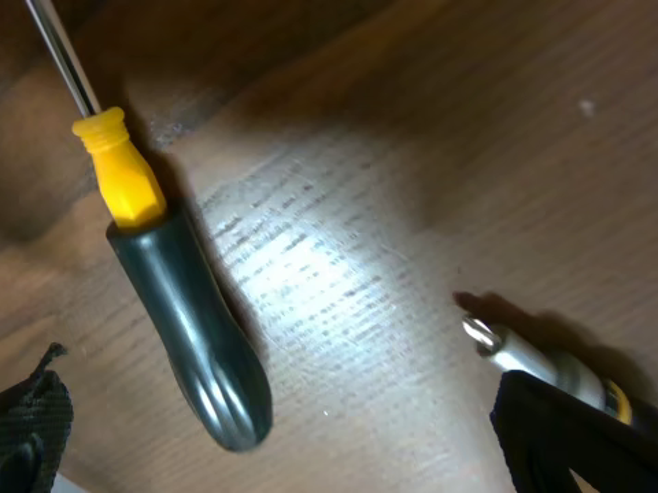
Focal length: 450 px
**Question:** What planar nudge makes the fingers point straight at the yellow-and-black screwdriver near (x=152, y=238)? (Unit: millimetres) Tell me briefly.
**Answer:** Just 26 millimeters left and 33 millimeters up.

